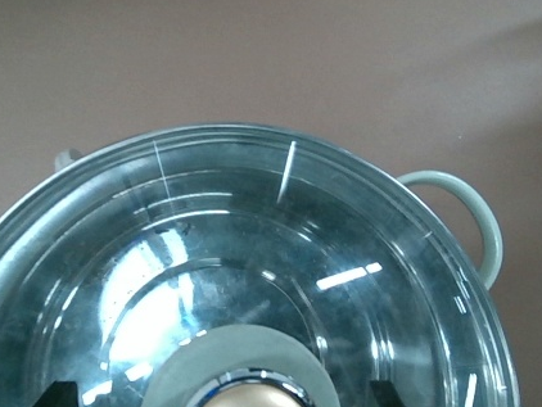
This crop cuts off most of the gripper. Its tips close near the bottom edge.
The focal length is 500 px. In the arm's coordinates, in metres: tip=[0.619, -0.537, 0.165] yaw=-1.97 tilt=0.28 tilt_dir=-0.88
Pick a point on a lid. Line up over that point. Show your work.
Lid: at (177, 234)
Where the gripper would land: (223, 392)
Gap right in the picture ≈ -0.015 m
Gap up in the picture ≈ 0.057 m
Picture right, in the arm's axes = (cos(yaw), sin(yaw)) = (cos(-1.97), sin(-1.97)) = (-0.389, -0.921)
Picture up, in the arm's axes = (-sin(yaw), cos(yaw)) = (0.921, -0.389)
Move = gap right * picture right + gap up * picture up = -0.015 * (-0.389, -0.921) + 0.057 * (0.921, -0.389) = (0.058, -0.008) m
New position = tip + move = (0.619, -0.537) + (0.058, -0.008) = (0.677, -0.545) m
Length of the move = sqrt(0.058^2 + (-0.008)^2) = 0.059 m
Lined up already (within 0.02 m)? 0.059 >= 0.02, so no
